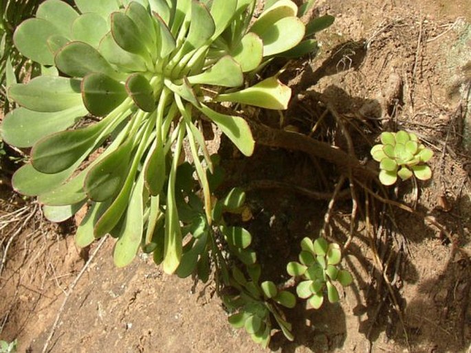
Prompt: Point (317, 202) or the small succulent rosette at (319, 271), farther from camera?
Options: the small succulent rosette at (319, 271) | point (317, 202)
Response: point (317, 202)

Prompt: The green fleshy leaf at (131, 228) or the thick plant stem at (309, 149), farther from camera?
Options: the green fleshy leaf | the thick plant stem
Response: the thick plant stem

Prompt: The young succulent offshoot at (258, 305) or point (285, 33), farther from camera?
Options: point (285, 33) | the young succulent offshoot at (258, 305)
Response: the young succulent offshoot at (258, 305)

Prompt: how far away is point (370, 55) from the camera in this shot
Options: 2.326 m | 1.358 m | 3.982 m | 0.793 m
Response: 0.793 m

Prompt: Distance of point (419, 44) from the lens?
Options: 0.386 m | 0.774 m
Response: 0.774 m

